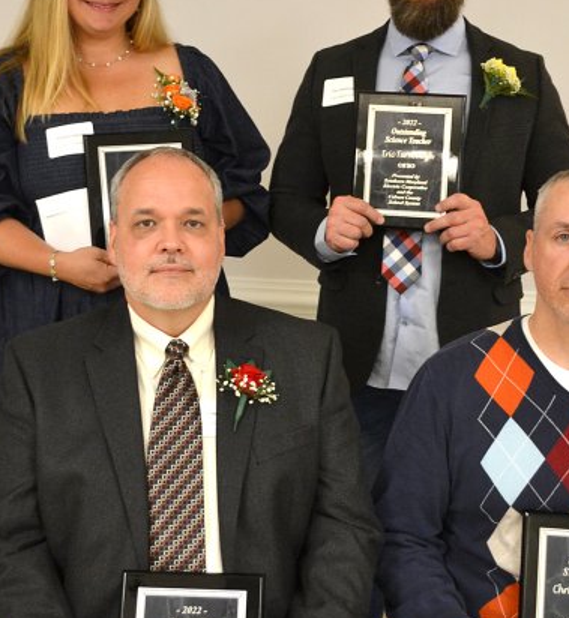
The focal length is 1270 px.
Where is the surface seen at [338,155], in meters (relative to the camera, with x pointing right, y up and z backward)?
(0.15, 0.44, -3.63)

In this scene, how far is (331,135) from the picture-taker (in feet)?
11.9

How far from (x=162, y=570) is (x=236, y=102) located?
162cm

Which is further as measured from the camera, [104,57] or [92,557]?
[104,57]

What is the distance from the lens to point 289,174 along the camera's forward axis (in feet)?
12.2

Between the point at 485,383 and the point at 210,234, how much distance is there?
68cm

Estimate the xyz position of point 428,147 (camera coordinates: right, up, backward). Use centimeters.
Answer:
(37, 42, -329)

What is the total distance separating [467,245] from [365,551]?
0.97 metres

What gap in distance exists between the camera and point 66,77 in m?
3.40

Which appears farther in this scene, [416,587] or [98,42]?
[98,42]

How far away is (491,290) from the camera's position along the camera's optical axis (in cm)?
350

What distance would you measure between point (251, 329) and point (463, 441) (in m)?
0.53

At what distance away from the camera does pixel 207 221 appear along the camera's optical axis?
9.15ft

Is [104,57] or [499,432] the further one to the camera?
[104,57]

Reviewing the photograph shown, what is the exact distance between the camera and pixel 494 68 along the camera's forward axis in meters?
3.47

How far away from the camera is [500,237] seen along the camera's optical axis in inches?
133

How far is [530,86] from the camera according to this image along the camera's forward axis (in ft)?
11.8

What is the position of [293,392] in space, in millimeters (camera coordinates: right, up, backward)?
(20, -179, -2737)

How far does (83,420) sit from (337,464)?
543 mm

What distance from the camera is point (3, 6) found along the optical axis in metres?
5.19

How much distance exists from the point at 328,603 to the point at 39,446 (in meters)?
0.68
